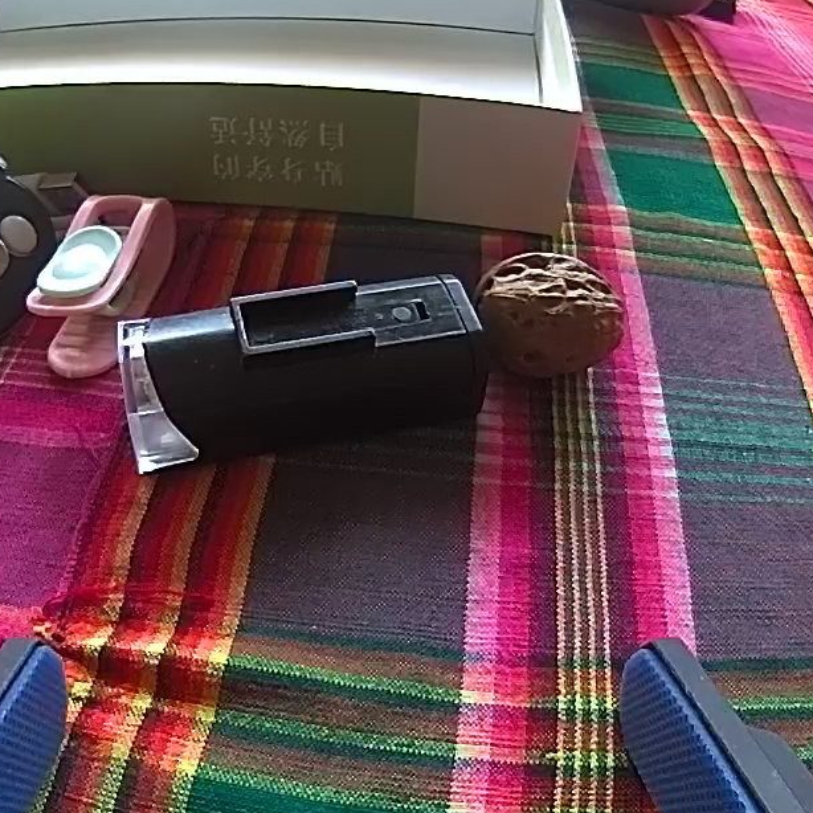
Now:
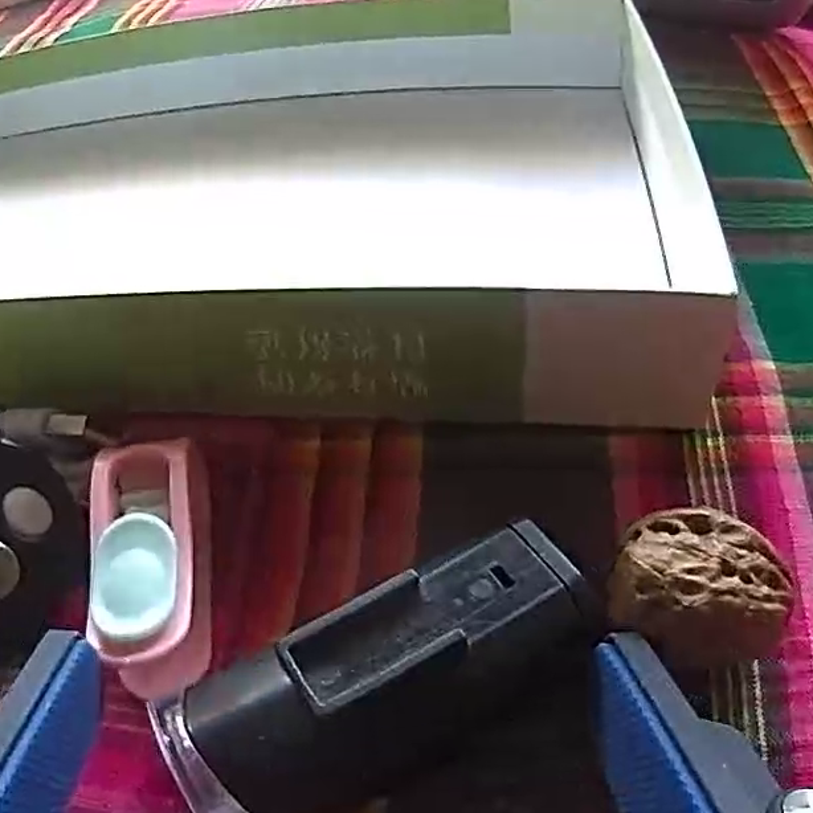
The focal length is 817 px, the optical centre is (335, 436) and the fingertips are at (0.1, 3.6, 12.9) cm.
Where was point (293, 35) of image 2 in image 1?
out of view
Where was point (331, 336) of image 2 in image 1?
[273, 125]
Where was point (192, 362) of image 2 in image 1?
[163, 154]
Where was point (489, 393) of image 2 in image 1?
[388, 186]
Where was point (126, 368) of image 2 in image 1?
[109, 160]
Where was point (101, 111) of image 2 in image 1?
[95, 15]
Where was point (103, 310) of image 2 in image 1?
[101, 99]
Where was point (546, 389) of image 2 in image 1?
[430, 179]
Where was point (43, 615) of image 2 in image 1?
[14, 315]
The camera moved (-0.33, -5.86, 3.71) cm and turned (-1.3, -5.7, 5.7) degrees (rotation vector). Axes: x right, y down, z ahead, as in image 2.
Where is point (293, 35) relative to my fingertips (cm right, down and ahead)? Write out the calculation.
In image 1: out of view, so can't triangulate
Depth: about 24.1 cm
Right of the camera: about -1.4 cm
Down from the camera: about -13.0 cm
From the fingertips = (right, down, depth) - fingertips = (-1.4, -13.0, 24.1) - (0.1, 3.6, 12.9) = (-1.5, -16.6, 11.2) cm
Between the fingers? no
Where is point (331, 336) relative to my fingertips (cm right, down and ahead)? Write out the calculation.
In image 1: (273, 125)
Lens distortion: too large to triangulate
Depth: about 14.5 cm
Right of the camera = (x - centre x) * depth / focal length = (331 - 335) * 14.5 / 817 = -0.1 cm
Down from the camera = (y - centre y) * depth / focal length = (336 - 436) * 14.5 / 817 = -1.8 cm
From the fingertips = (right, down, depth) - fingertips = (-0.1, -1.8, 14.5) - (0.1, 3.6, 12.9) = (-0.2, -5.4, 1.6) cm
Between the fingers? no
